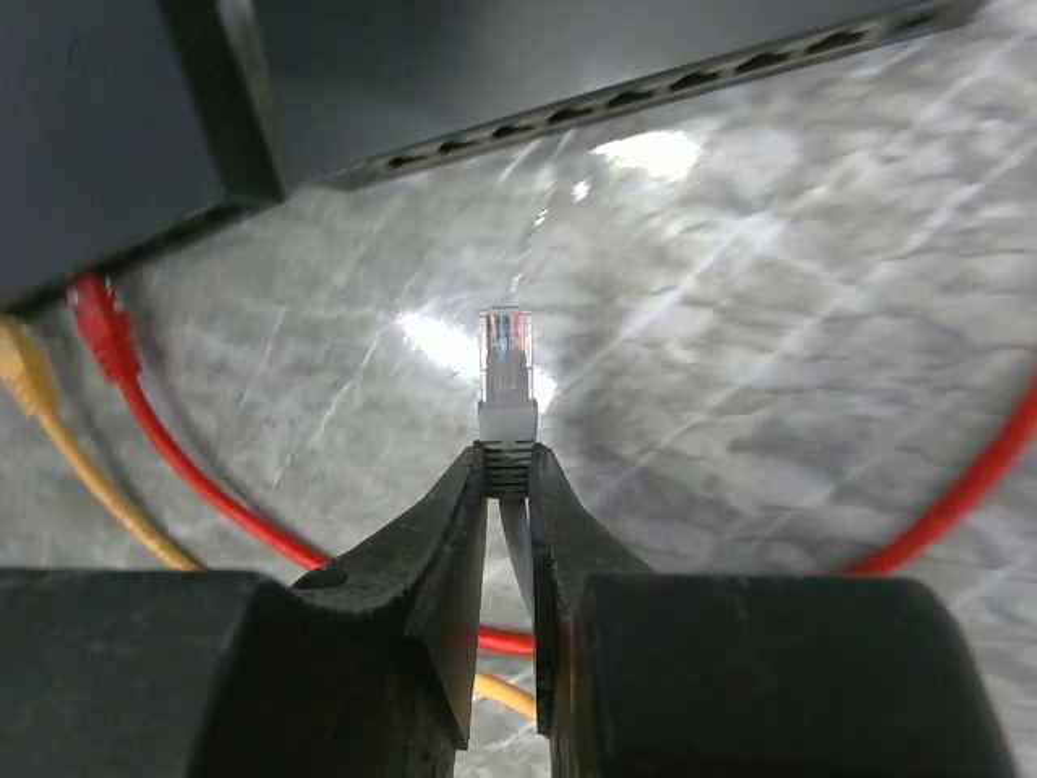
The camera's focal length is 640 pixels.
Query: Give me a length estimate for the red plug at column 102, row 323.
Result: The longest visible dimension of the red plug at column 102, row 323 is 3.5 cm.
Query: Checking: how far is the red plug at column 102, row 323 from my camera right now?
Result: The range from the camera to the red plug at column 102, row 323 is 20.1 cm.
